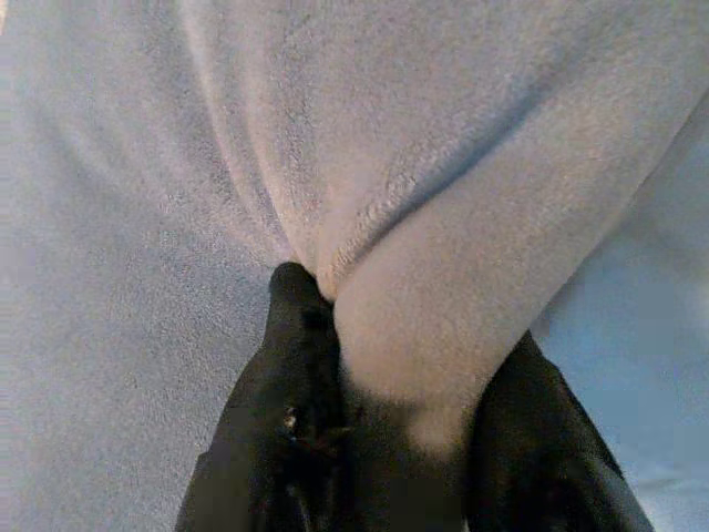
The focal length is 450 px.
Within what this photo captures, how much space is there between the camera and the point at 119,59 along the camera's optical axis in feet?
0.332

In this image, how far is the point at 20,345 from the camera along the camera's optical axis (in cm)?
10.8

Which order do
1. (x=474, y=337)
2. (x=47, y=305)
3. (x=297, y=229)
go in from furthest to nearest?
(x=47, y=305) → (x=297, y=229) → (x=474, y=337)

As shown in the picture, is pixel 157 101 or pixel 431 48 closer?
pixel 431 48

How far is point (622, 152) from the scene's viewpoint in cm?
5.9

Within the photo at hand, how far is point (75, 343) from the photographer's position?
4.17 inches

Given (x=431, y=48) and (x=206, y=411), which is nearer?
(x=431, y=48)

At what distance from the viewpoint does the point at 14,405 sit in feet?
0.342

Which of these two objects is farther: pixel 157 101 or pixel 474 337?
pixel 157 101

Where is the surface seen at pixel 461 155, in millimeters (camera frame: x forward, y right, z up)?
(62, 15, 15)

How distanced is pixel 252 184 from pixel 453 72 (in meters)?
0.048

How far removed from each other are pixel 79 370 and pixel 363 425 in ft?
0.255

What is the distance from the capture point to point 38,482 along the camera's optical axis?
9.7 cm

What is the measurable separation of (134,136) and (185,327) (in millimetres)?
46

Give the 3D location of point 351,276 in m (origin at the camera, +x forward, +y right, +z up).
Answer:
(0.070, -0.001, -0.002)

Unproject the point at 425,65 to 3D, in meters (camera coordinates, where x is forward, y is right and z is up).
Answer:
(0.064, 0.010, 0.028)

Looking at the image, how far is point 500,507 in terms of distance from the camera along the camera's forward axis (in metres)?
0.057

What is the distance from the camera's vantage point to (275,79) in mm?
78

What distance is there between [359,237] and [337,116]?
0.021m

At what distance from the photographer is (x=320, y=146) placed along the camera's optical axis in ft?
0.252

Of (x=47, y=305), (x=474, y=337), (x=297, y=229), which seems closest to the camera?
(x=474, y=337)

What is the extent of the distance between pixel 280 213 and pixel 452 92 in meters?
0.040

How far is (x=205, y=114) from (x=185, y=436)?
69 millimetres
